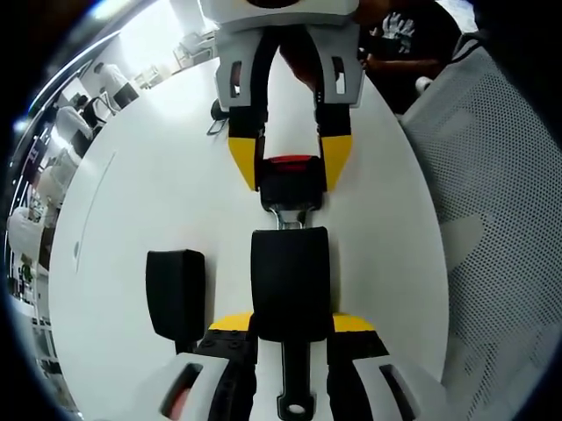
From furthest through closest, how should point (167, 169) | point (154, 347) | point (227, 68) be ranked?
point (167, 169)
point (154, 347)
point (227, 68)

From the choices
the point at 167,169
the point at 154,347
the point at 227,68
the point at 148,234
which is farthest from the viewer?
the point at 167,169

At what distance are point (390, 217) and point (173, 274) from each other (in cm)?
17.7

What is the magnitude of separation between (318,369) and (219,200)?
166 mm

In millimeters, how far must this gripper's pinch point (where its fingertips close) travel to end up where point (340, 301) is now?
34

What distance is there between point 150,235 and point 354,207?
0.20m

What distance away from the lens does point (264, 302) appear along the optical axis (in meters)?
0.10

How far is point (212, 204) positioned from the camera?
0.16 meters

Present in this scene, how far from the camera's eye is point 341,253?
5.32 inches

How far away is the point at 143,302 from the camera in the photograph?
13.3cm

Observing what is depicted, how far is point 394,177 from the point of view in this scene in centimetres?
15.4

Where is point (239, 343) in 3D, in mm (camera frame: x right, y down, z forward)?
(-22, 53, 67)

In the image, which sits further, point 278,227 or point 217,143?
point 217,143

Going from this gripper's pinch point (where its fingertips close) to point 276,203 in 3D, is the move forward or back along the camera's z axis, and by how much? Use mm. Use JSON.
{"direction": "forward", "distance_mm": 24}

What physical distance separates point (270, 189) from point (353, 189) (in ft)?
0.23

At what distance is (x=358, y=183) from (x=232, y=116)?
0.12 m

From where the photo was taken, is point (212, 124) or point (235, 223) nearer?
point (235, 223)

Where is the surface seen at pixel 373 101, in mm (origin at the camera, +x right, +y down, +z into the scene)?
(118, -169, 200)

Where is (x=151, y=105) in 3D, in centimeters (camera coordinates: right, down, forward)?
(-34.6, -29.3, 30.0)

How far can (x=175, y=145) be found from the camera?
8.15 inches

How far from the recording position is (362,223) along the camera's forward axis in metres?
0.14

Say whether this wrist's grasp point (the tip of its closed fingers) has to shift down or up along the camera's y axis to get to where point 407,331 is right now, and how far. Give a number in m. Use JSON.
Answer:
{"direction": "down", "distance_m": 0.027}

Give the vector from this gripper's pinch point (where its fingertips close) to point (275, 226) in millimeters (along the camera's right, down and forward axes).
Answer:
(-15, -55, 33)

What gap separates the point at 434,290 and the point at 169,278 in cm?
21.0

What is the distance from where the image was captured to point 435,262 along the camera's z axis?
0.398ft

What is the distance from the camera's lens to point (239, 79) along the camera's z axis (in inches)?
3.80

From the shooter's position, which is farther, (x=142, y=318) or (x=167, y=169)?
(x=167, y=169)
